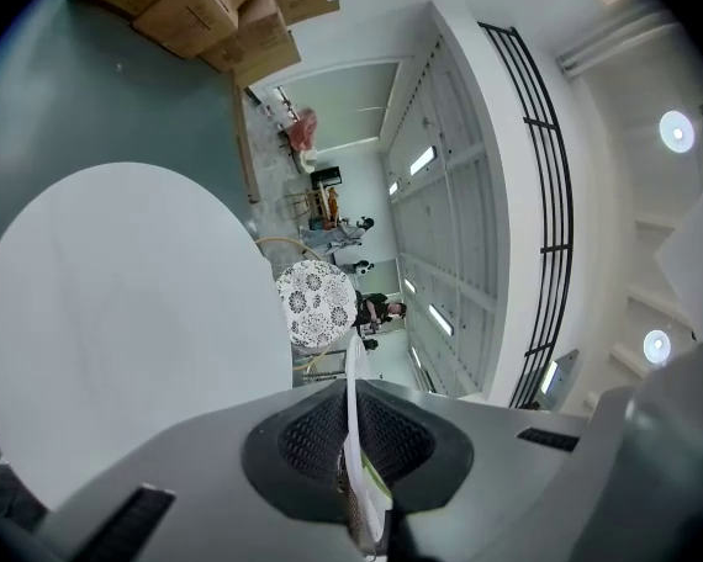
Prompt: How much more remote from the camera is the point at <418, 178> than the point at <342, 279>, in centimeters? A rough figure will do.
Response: 280

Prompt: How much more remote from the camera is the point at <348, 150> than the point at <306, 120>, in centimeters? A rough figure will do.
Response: 192

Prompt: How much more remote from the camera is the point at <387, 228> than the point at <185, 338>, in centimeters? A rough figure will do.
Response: 542

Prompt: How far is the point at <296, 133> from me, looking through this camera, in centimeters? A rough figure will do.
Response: 313

